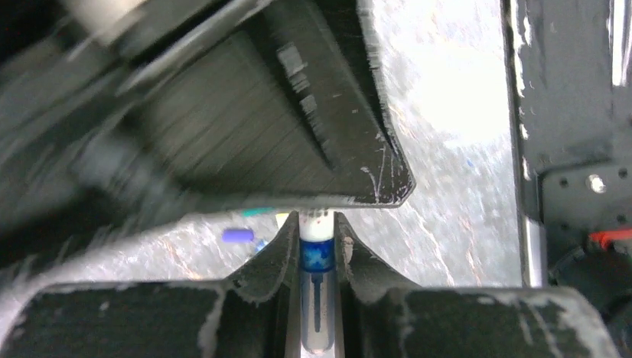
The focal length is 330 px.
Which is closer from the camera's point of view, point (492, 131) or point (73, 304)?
point (73, 304)

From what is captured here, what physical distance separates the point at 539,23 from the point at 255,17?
0.834 feet

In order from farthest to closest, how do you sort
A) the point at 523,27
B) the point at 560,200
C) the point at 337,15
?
the point at 560,200
the point at 523,27
the point at 337,15

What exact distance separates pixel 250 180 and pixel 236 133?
1.2cm

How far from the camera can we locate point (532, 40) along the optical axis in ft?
0.79

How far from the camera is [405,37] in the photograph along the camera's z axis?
0.26m

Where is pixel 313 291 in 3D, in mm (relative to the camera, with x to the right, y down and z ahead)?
(-1, 39, 115)

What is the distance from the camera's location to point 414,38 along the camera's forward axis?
255 mm

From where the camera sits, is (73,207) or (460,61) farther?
(460,61)

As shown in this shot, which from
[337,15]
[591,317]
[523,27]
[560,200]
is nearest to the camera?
[591,317]

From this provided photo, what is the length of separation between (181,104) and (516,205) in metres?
0.29

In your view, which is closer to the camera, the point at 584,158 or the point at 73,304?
the point at 73,304

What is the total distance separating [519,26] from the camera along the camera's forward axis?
0.24 metres

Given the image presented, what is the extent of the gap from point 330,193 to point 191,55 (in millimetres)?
57

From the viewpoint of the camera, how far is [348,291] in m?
0.07

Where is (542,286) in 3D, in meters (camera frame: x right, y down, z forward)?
(0.205, 0.098, 0.293)

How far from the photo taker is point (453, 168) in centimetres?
27.9

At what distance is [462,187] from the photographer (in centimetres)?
28.2

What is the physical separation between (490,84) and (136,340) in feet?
0.94

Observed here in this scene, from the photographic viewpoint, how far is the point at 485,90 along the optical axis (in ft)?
0.84

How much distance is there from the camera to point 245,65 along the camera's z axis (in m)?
0.08

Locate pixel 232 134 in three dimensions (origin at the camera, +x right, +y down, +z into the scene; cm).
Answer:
(-2.0, -1.1, 8.2)

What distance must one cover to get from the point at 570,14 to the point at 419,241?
209mm
